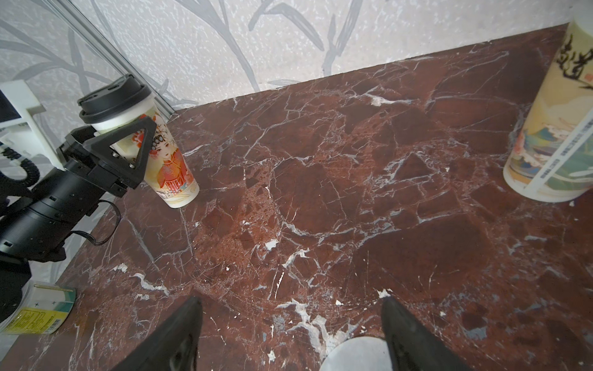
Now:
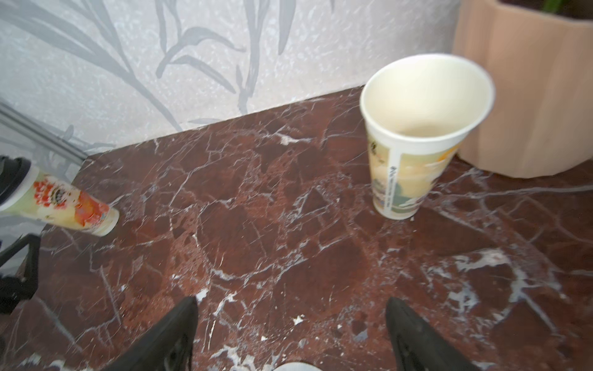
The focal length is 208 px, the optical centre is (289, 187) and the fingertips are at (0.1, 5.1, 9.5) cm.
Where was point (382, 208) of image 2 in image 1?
[522, 185]
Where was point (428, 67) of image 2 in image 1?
out of view
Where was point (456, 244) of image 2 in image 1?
out of view
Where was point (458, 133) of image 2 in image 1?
out of view
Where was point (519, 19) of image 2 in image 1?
out of view
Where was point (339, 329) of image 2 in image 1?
[442, 317]
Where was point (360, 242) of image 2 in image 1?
[479, 221]
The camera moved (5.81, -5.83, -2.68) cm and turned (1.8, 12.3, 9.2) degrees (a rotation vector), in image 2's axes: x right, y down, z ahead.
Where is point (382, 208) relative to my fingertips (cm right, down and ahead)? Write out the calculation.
Same point in image 1: (522, 185)
Lens distortion: small
Without the rotation = (522, 185) rotated by (-1.8, -12.3, -9.2) degrees = (438, 164)
Disparity in x = 438 - 382 = 56 px
Pixels from centre = 438 - 289 = 149 px
Depth = (focal length × move right - pixels from centre × move ahead) / disparity = (208 × 5.81 - 149 × (-2.68)) / 56 = (1208.48 - (-399.32)) / 56 = 1607.8 / 56 = 28.7 cm
Right of the camera = (x - centre x) × depth / focal length = (382 - 289) × 28.7 / 208 = 12.8 cm
Down from the camera = (y - centre y) × depth / focal length = (208 - 187) × 28.7 / 208 = 2.9 cm
From the fingertips = (right, down, depth) - fingertips = (12.8, 2.9, 28.7) - (0.1, 5.1, 9.5) = (12.7, -2.2, 19.2) cm
Between the fingers? no
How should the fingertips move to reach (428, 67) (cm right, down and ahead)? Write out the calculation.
Same point in image 1: out of view, so can't triangulate
Depth by eye ≈ 18.1 cm
Right of the camera ≈ 12.1 cm
Down from the camera ≈ -9.7 cm
From the fingertips = (right, down, depth) - fingertips = (12.1, -9.7, 18.1) - (0.1, 5.1, 9.5) = (12.0, -14.8, 8.6) cm
Between the fingers? no
